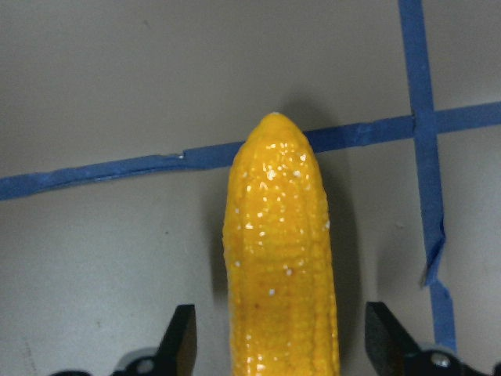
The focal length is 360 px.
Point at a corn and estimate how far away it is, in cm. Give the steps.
Position in the image: (275, 230)
Edges: (224, 250), (330, 243)
Apparent size = sqrt((330 - 224)**2 + (250 - 243)**2) = 106 px
Real size ~ 4.1 cm
Depth = focal length * real size / apparent size = 360 * 4.1 / 106 = 13.9 cm
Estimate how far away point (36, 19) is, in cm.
15.2
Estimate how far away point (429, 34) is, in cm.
15.6
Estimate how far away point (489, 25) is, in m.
0.156
